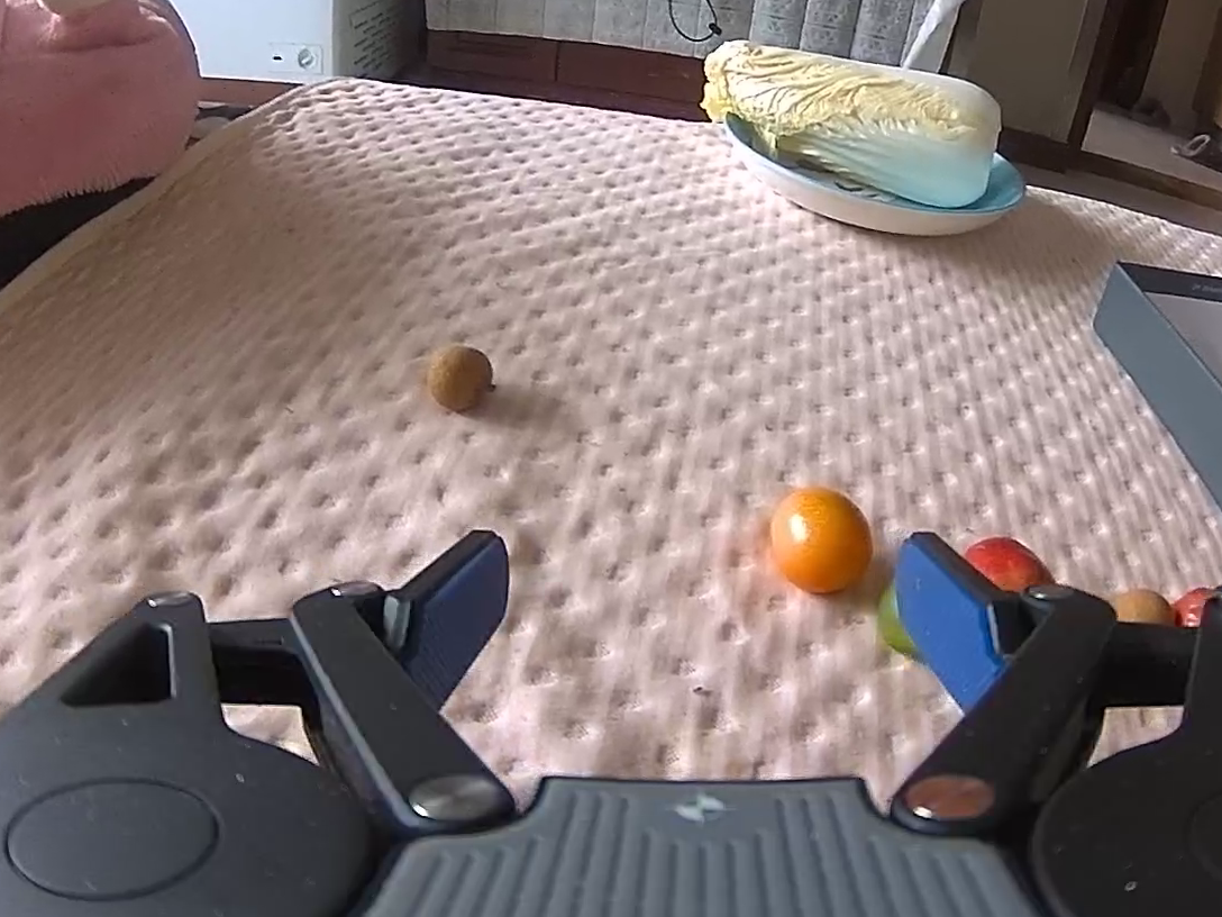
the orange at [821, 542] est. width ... 1.2 inches
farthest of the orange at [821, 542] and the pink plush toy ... the pink plush toy
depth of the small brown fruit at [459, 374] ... 11.8 inches
